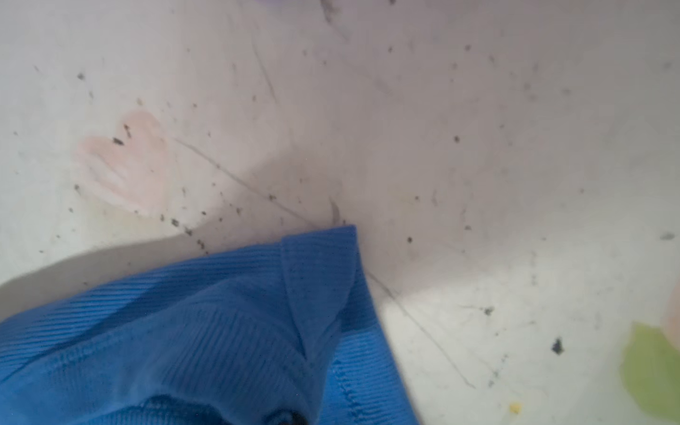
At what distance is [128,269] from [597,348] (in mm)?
168

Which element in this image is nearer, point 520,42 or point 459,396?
point 520,42

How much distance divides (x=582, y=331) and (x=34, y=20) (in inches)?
7.92

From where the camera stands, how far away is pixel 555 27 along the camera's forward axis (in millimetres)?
98

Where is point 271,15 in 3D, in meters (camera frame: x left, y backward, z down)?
(0.021, -0.096, -0.052)

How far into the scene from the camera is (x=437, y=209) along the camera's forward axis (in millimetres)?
107

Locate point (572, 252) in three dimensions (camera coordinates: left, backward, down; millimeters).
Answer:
(-70, -110, 13)

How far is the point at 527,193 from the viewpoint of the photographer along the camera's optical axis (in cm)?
10.6

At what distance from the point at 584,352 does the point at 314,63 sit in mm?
125

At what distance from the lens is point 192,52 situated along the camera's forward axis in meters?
0.097

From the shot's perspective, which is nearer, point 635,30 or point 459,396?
point 635,30

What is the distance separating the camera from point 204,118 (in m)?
0.101

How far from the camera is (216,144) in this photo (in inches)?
4.02

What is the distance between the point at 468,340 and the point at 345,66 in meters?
0.094

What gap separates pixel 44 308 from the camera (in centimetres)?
10.8

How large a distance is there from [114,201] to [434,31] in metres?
0.114

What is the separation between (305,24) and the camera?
9.7 centimetres

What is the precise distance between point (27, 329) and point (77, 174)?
0.062 metres

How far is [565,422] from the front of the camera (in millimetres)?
122

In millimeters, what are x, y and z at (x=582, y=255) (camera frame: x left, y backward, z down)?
(-73, -110, 13)
